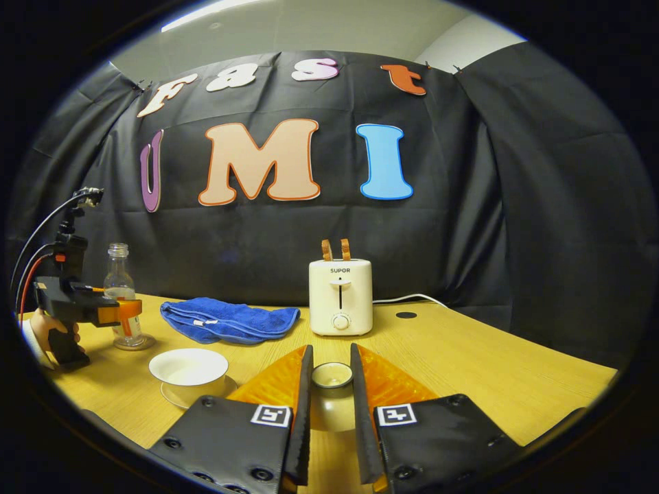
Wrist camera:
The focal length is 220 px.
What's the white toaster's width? 13.1 cm
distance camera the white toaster 43.4 cm
